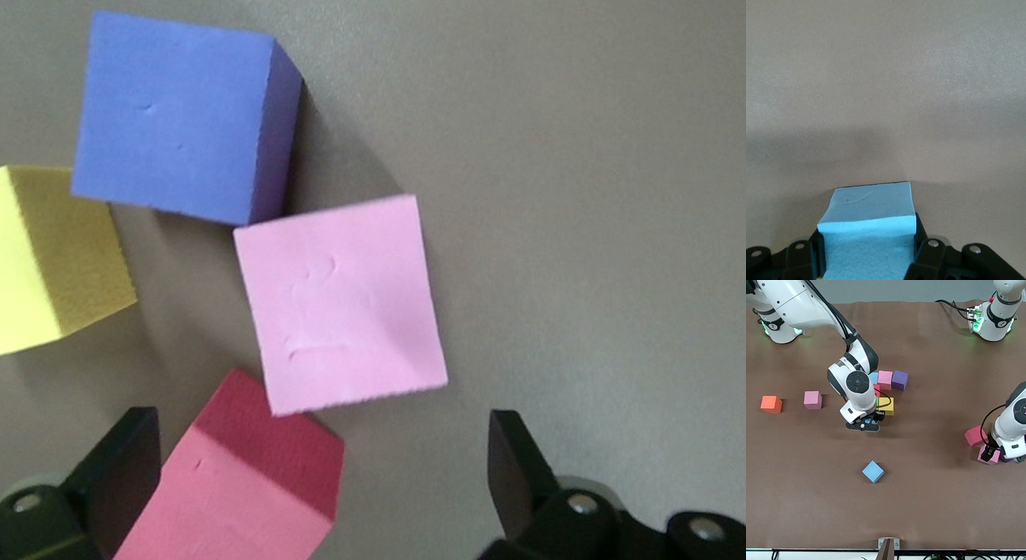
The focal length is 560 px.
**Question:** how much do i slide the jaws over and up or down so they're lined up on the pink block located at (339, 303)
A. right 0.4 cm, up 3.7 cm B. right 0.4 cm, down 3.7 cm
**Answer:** A

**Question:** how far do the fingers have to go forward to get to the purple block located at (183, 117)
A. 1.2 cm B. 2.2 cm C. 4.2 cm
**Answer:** B

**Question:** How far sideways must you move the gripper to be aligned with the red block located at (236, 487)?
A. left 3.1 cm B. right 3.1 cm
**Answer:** A

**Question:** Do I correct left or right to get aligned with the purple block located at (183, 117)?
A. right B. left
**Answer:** B

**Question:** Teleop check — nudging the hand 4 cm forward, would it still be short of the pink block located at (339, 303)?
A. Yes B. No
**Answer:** B

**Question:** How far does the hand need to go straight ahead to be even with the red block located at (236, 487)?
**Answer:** 2.1 cm

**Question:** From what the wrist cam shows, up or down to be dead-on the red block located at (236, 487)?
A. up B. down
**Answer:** B

